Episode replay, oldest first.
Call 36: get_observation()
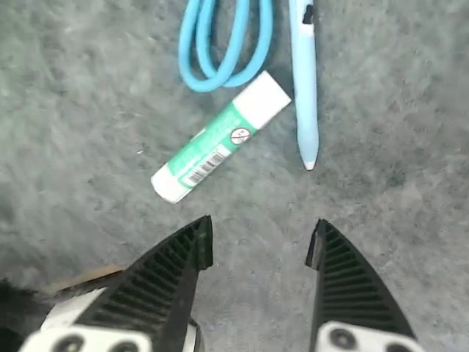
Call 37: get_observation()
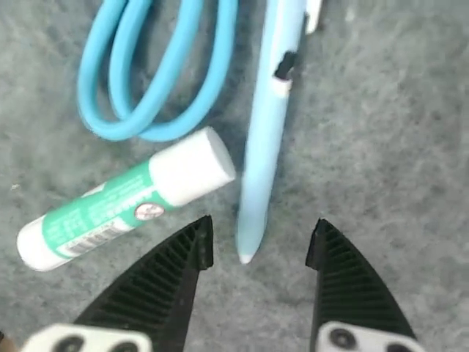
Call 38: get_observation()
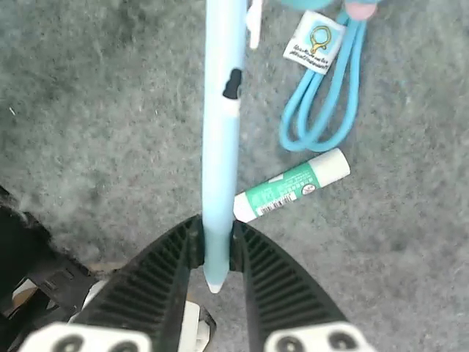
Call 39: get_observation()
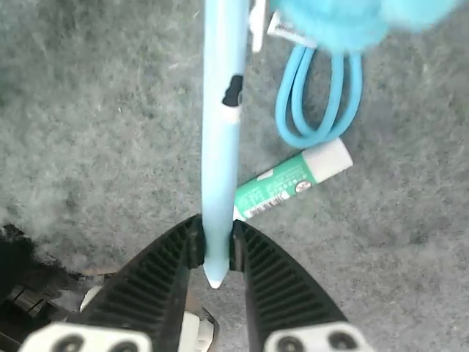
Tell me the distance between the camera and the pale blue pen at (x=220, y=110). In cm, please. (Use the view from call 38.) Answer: 10
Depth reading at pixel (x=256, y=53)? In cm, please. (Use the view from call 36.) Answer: 16
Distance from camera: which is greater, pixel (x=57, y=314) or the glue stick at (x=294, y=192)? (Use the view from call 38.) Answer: pixel (x=57, y=314)
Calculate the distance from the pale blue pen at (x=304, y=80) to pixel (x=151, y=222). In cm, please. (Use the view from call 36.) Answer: 12
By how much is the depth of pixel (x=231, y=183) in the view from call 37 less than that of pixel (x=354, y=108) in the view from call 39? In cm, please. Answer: 5
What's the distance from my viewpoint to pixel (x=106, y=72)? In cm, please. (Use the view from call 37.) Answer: 11
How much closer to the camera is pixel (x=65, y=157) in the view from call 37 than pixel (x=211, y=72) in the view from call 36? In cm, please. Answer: 4
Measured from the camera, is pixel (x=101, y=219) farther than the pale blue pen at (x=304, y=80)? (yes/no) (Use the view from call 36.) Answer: yes
